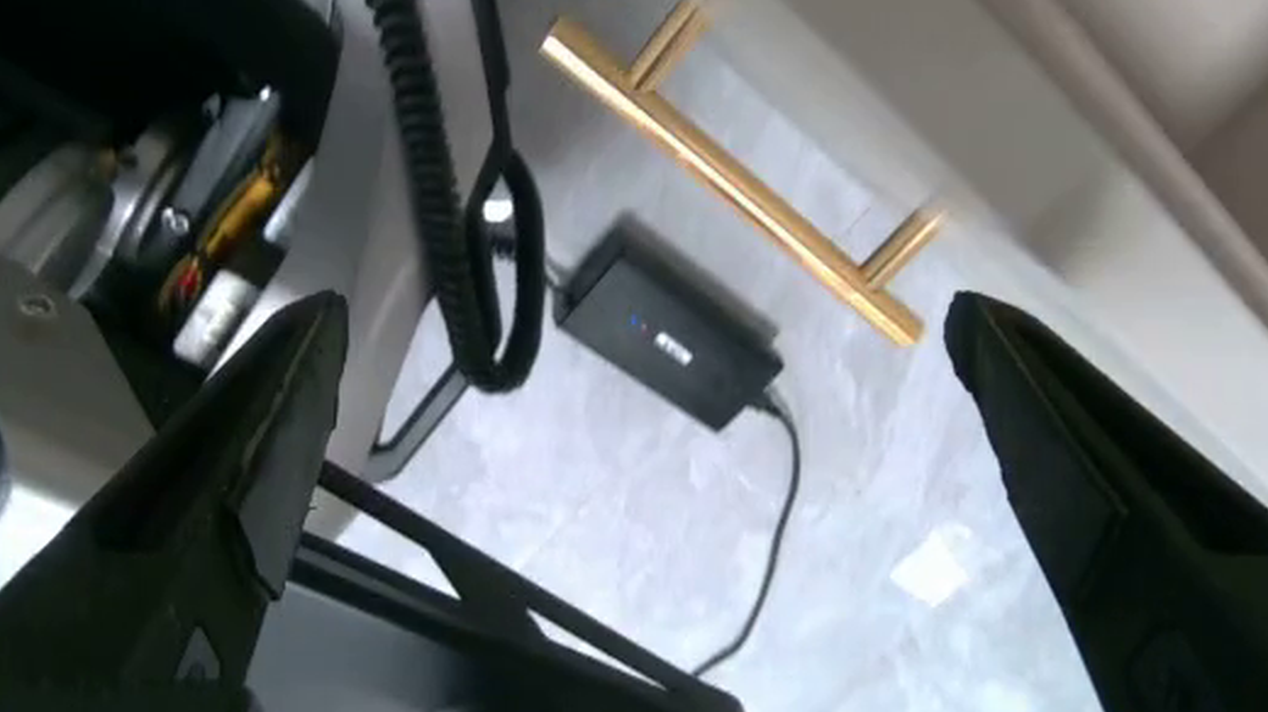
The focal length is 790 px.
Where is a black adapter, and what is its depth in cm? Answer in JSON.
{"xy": [654, 318], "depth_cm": 77.3}
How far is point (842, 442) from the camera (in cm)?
88.3
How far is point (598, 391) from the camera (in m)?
0.826
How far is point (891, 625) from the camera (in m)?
1.076
